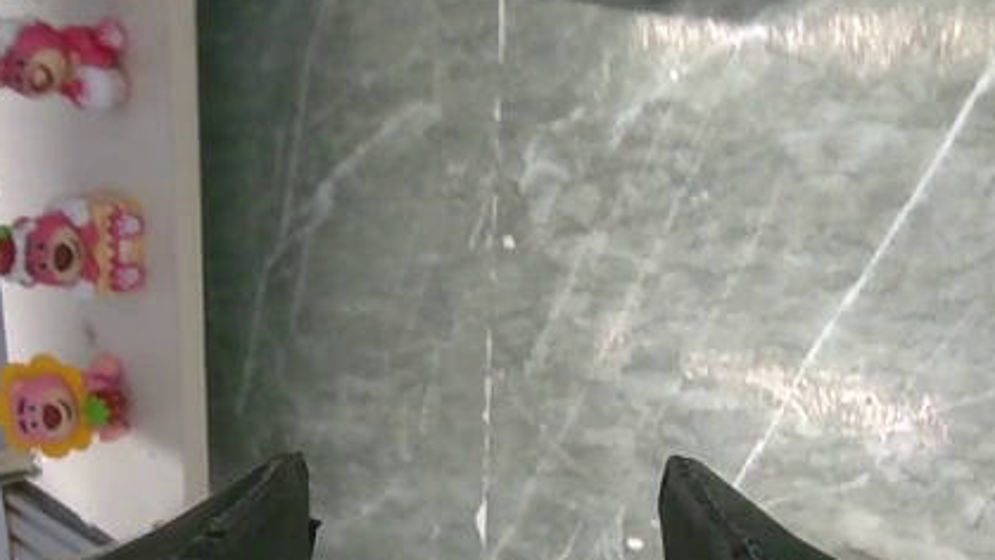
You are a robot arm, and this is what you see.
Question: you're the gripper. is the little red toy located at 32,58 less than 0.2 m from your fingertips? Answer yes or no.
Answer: no

